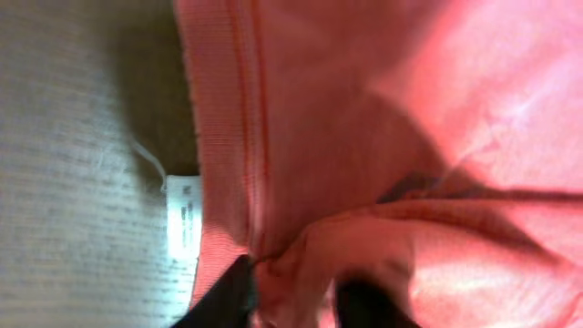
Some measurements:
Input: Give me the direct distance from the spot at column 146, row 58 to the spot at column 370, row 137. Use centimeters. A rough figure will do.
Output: 7cm
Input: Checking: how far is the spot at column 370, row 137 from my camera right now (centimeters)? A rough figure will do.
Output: 10cm
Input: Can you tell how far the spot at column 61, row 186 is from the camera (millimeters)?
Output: 89mm
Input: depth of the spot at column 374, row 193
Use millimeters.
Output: 110mm
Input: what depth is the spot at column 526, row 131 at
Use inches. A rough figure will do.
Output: 5in
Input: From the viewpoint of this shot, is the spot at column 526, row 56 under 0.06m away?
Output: no
